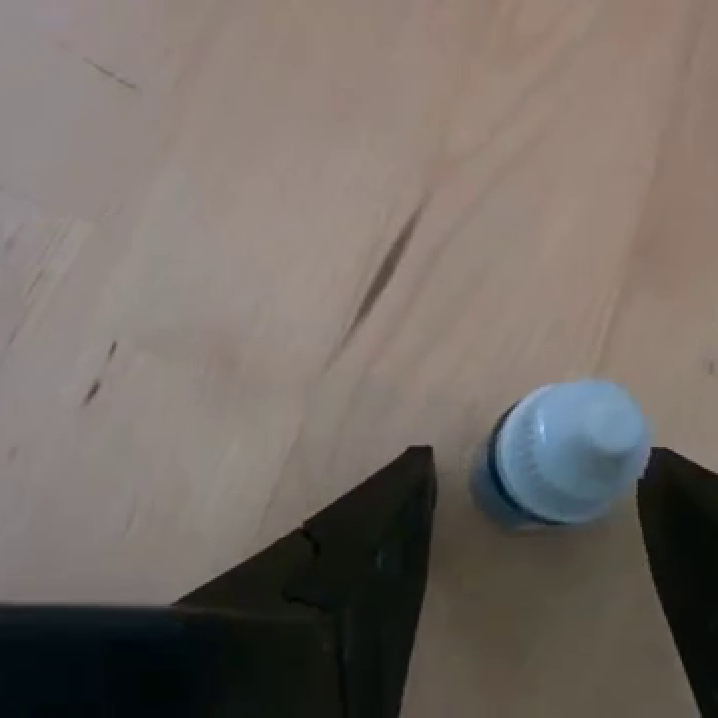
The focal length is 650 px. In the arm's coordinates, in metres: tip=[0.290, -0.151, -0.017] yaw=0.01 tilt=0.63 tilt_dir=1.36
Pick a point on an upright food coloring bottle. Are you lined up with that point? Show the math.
Upright food coloring bottle: at (565, 457)
Spot straight below the gripper: (516, 478)
Error right in the picture ~ -0.003 m
Error up in the picture ~ -0.001 m
Picture right, in the arm's axes = (cos(yaw), sin(yaw)) = (cos(0.01), sin(0.01)) = (1.000, 0.010)
Picture up, in the arm's axes = (-sin(yaw), cos(yaw)) = (-0.010, 1.000)
Move = error right * picture right + error up * picture up = -0.003 * (1.000, 0.010) + (-0.001) * (-0.010, 1.000) = (-0.003, -0.001) m
Target = tip + move = (0.290, -0.151) + (-0.003, -0.001) = (0.287, -0.152) m
Distance to move = sqrt((-0.003)**2 + (-0.001)**2) = 0.003 m
Lined up (within 0.02 m)? 0.003 < 0.02, so yes
